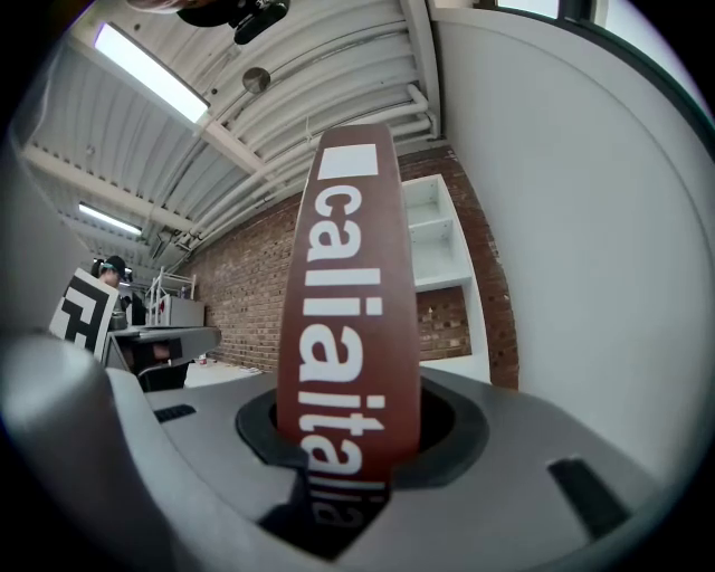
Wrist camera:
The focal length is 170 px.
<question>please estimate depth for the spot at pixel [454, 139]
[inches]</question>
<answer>about 42.0 inches</answer>
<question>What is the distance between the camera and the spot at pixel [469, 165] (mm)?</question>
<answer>about 1005 millimetres</answer>
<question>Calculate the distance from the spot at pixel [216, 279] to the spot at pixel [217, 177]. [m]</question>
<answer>about 1.421 metres</answer>
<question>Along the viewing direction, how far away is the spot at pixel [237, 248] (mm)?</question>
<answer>about 1949 millimetres</answer>
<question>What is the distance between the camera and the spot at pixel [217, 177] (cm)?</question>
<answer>about 157.1 centimetres</answer>
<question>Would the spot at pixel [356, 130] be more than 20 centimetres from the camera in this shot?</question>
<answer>no</answer>
